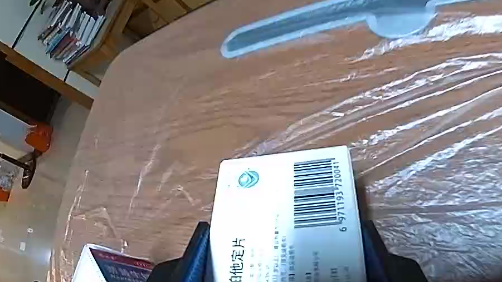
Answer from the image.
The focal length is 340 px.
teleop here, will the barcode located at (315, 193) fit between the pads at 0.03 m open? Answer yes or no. Yes.
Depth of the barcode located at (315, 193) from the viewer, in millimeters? About 114 mm.
